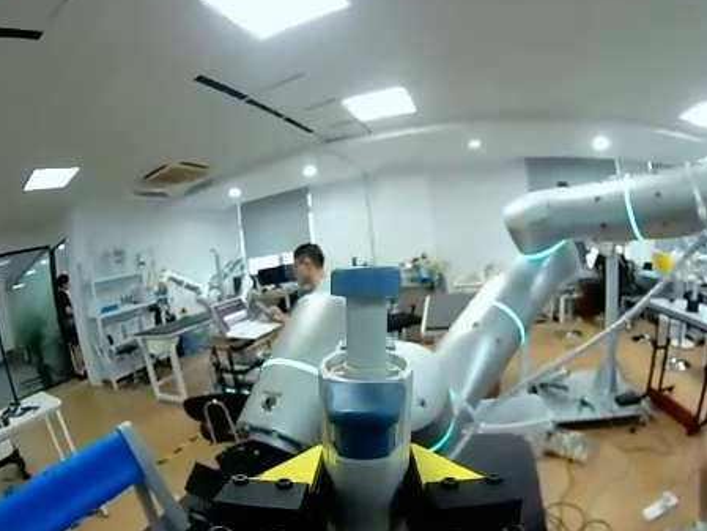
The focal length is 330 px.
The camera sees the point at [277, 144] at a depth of 12.4 feet.
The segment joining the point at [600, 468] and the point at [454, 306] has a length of 4.8 feet.
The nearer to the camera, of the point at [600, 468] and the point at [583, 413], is the point at [600, 468].
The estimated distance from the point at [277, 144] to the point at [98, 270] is 9.8 feet.
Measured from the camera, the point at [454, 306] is 7.4 feet away.
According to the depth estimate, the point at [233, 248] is 21.1 feet from the camera.
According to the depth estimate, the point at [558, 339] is 11.0 feet from the camera.
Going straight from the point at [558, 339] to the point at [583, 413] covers 6.5 feet.
